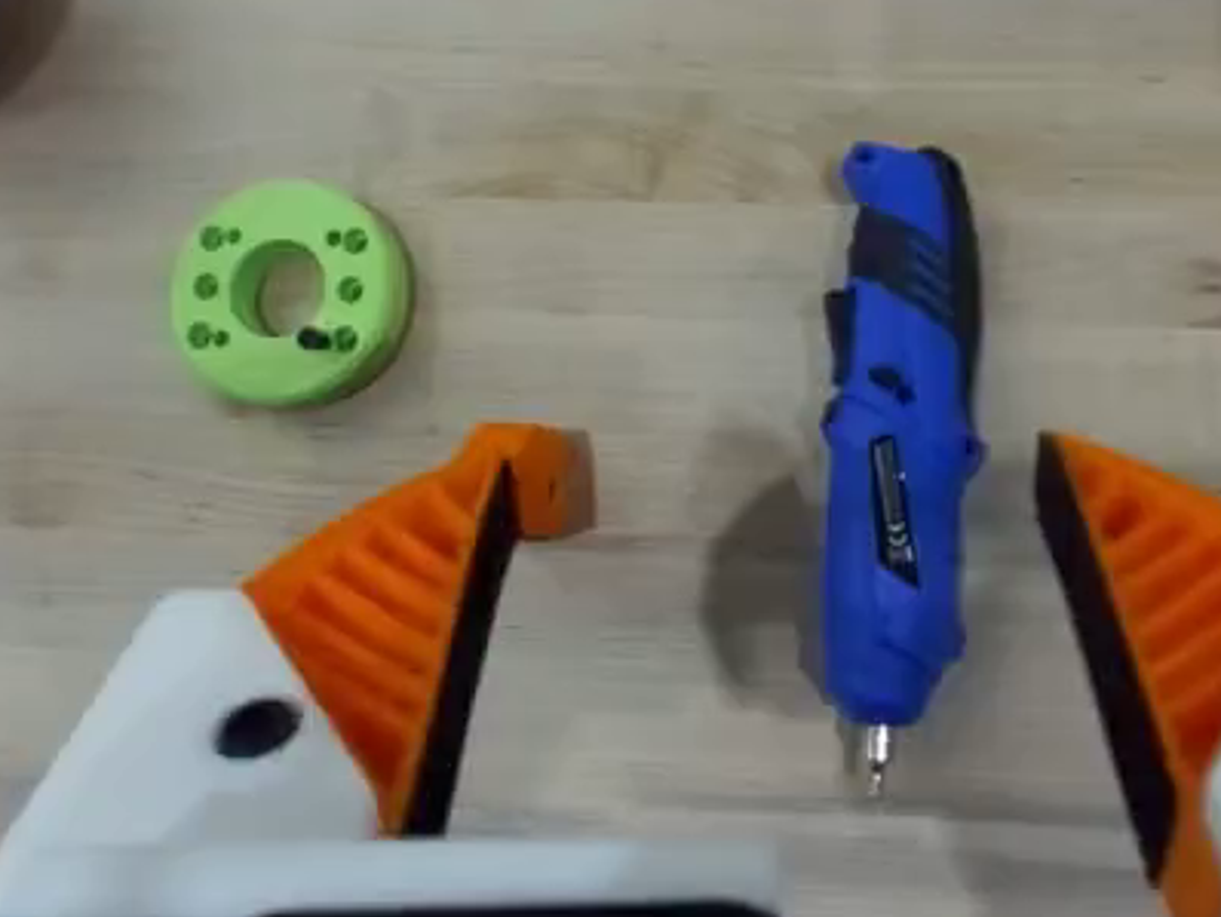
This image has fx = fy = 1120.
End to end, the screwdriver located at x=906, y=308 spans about 198mm.
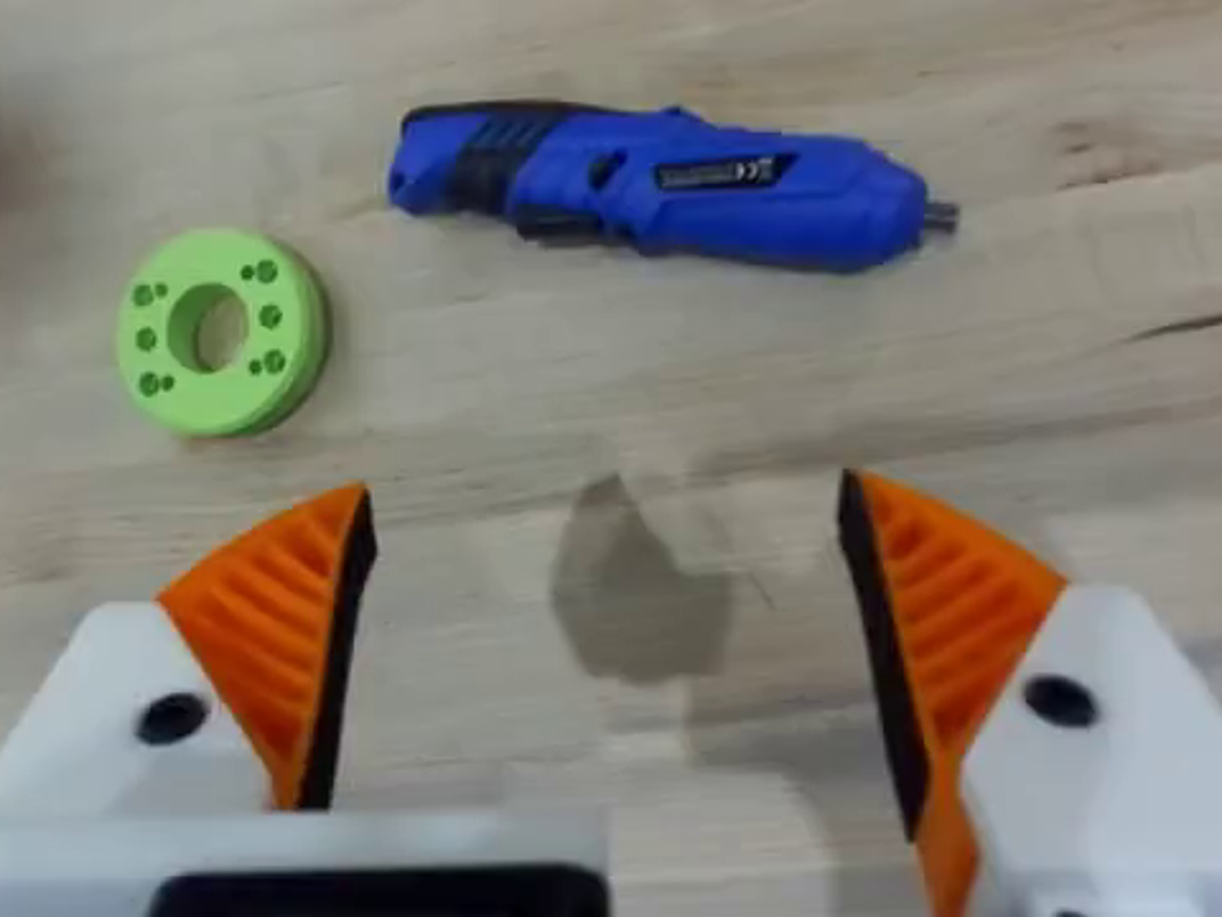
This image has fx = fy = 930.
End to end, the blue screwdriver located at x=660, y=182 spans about 217mm.
